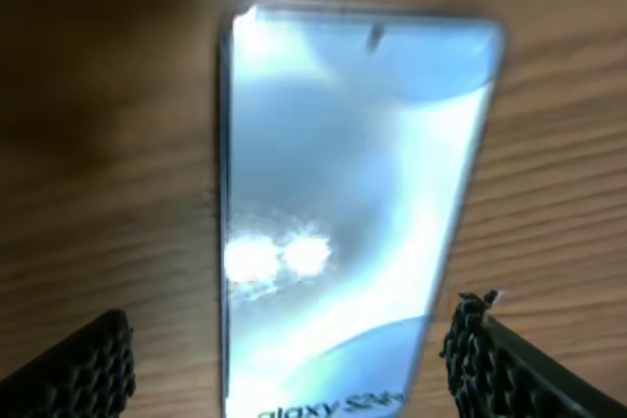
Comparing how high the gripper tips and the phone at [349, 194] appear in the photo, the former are lower.
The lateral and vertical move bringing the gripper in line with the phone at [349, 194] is 2.3cm to the right and 1.0cm up.
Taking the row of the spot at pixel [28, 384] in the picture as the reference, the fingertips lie above it.
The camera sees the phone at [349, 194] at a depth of 13.3cm.
